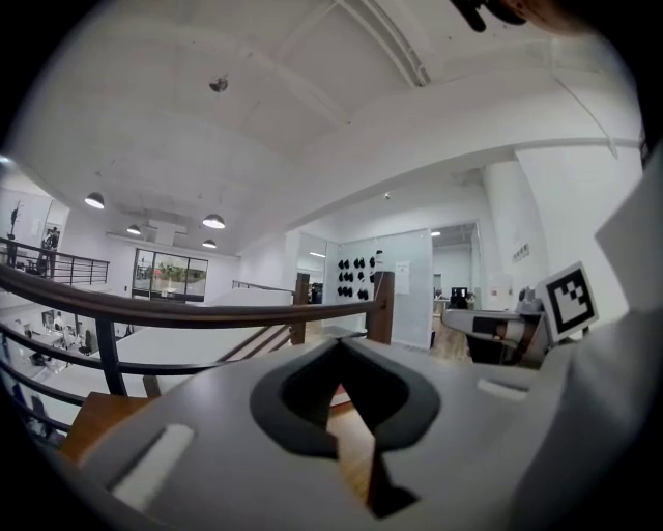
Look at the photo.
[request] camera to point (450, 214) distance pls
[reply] The depth is 251 centimetres.
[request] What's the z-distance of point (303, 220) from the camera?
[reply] 246 centimetres or so.
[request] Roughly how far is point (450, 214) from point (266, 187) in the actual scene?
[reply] Roughly 417 centimetres in a straight line.
